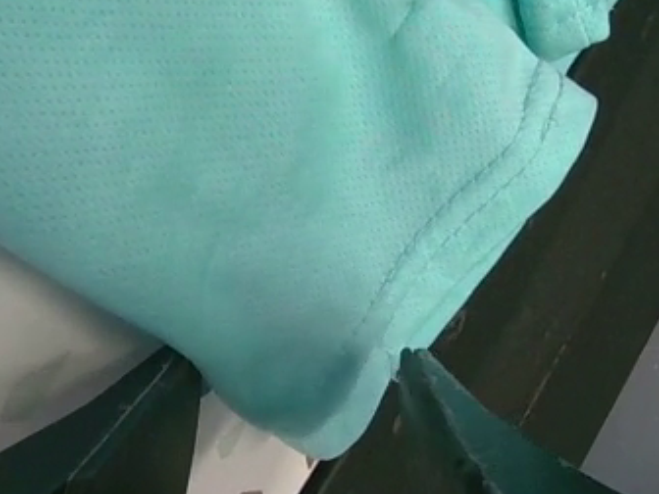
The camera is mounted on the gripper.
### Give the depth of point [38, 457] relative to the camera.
It's roughly 0.089 m from the lens.

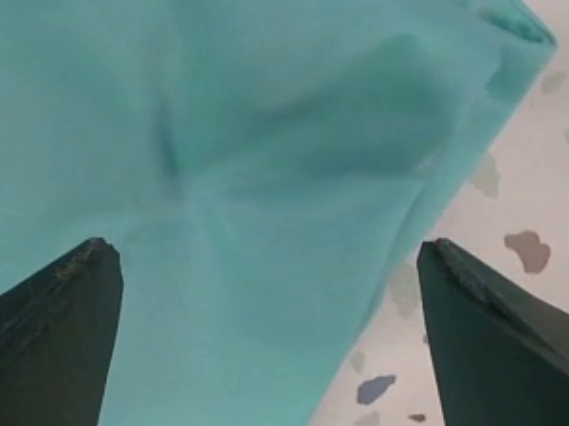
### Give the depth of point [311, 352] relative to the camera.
It's roughly 0.237 m from the lens.

